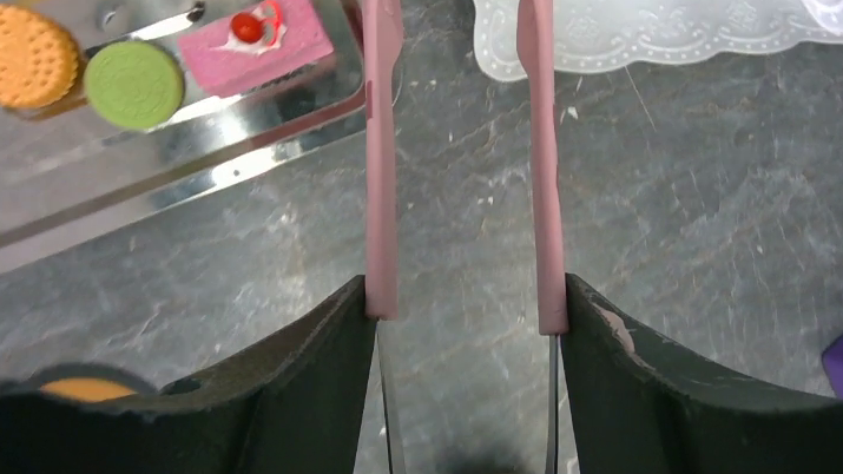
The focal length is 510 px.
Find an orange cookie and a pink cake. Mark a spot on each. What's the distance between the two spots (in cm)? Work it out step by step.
Orange cookie: at (21, 54), depth: about 24.2 cm
Pink cake: at (234, 66), depth: about 23.9 cm
Offset in the image plane: about 10.3 cm
Depth offset = 24.2 - 23.9 = 0.3 cm
Distance = sqrt(offset in the image plane^2 + depth offset^2) = sqrt(10.3^2 + 0.3^2) = 10.3 cm
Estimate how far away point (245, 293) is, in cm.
28.4
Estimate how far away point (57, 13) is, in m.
0.255
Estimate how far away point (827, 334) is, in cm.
35.2
